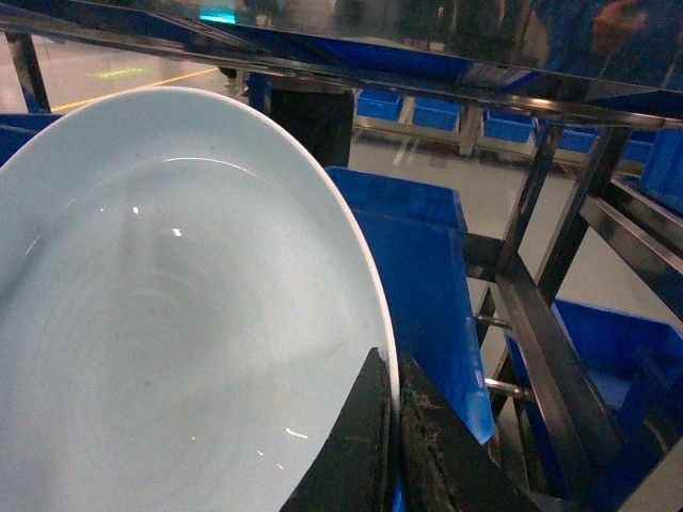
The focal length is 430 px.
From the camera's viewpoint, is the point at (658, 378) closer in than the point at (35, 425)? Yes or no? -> no
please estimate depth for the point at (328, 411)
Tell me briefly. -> Close to 11 centimetres.
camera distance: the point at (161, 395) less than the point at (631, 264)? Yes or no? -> yes
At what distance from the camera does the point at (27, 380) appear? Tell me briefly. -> Looks like 14 centimetres.
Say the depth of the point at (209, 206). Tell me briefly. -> Roughly 13 centimetres from the viewpoint.
